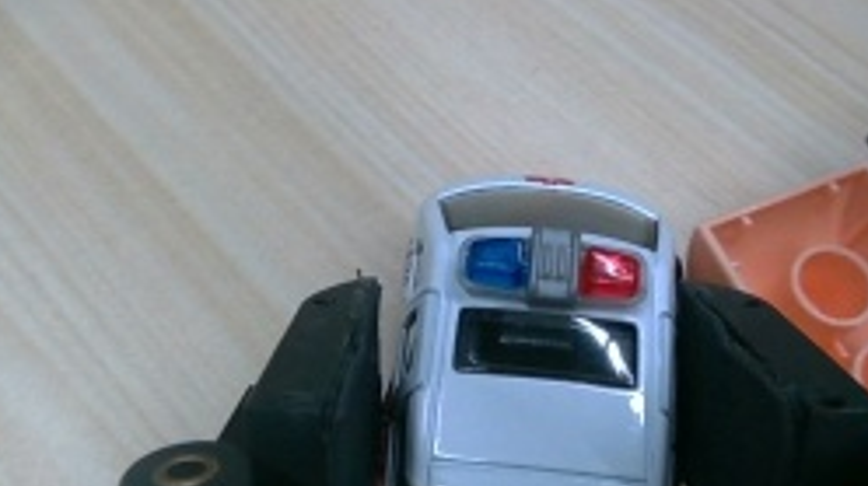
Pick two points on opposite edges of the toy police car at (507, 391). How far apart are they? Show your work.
Physical size ≈ 3.0 cm
Edge pixels: (390, 391), (673, 391)
Size in pixels = 673 - 390 = 283 px
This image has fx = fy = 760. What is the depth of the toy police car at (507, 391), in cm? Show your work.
Depth = focal length × physical size / size in pixels = 760 × 3.0 / 283 = 8.1 cm
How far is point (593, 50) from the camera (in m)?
0.156
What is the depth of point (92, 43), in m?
0.152
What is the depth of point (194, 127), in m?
0.145
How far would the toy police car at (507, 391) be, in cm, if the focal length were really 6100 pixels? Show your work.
Depth = focal length × physical size / size in pixels = 6100 × 3.0 / 283 = 64.7 cm
